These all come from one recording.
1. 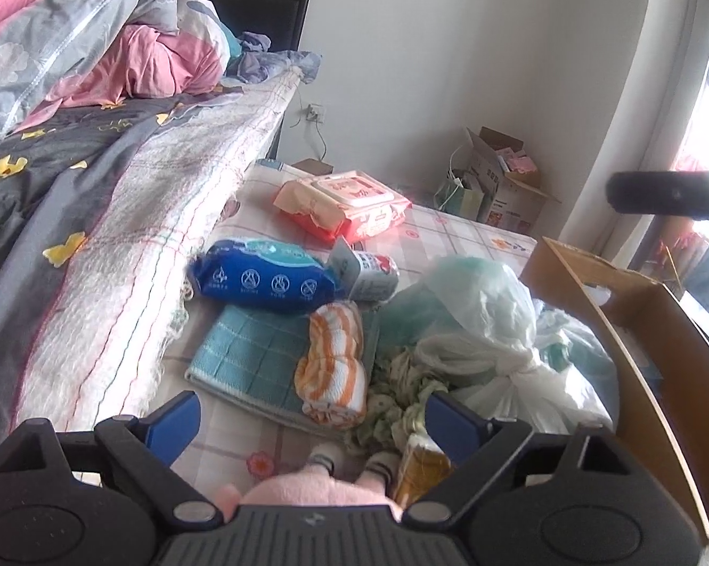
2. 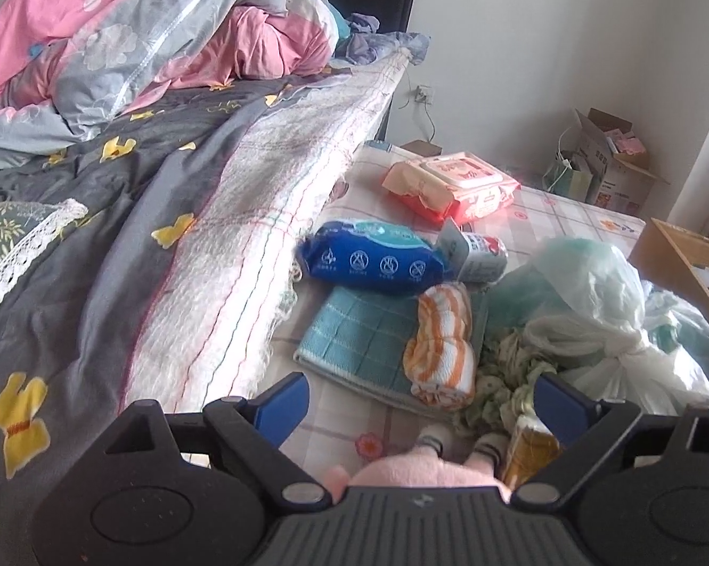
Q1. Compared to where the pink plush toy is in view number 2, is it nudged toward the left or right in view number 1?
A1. left

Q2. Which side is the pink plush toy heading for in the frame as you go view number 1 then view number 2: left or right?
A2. right

